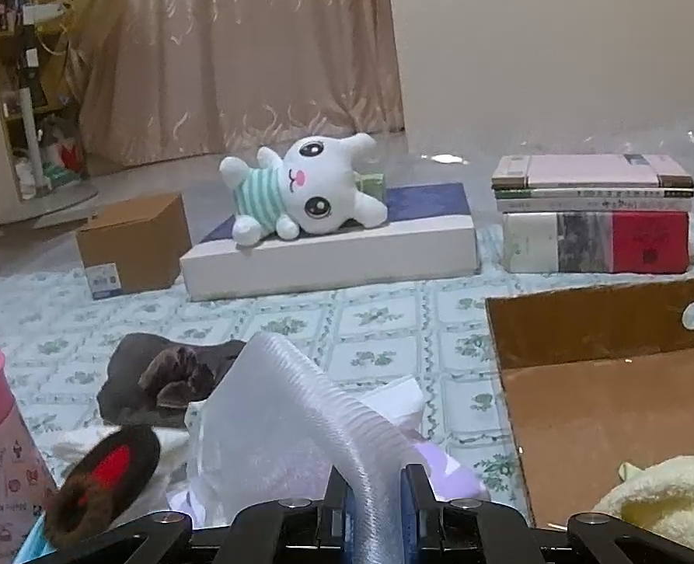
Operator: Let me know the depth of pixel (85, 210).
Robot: 1.62m
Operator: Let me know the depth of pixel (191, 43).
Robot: 2.13m
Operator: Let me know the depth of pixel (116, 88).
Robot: 2.20m
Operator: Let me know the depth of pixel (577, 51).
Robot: 1.34m
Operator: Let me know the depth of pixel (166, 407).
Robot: 0.44m
